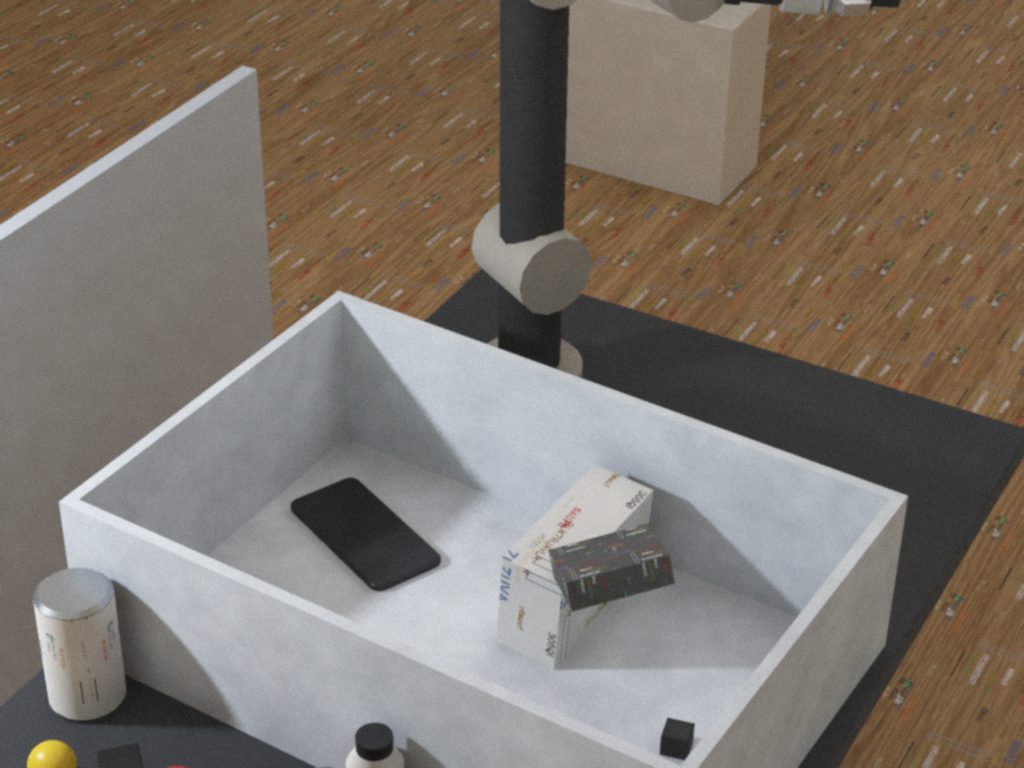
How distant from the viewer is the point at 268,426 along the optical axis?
198.3 centimetres

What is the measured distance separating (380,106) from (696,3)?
2.03m

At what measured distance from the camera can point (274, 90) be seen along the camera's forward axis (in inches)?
164.78

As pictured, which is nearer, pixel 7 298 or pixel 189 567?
pixel 189 567

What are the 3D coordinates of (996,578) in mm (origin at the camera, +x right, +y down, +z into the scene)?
(689, 277, 2960)

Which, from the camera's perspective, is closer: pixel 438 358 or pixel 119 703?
pixel 119 703

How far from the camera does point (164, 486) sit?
6.117 feet

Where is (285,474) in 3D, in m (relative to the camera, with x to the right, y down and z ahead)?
(-0.222, 0.089, 2.038)

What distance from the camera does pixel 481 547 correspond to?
6.488ft

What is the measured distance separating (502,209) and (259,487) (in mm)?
364

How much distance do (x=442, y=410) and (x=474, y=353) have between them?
0.09 meters

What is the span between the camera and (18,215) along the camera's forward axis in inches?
85.07

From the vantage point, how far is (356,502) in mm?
2019

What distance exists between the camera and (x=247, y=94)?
2.44 metres

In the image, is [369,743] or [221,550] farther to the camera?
[221,550]

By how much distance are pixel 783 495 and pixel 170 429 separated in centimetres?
54.6

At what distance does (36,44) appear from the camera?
171.07 inches
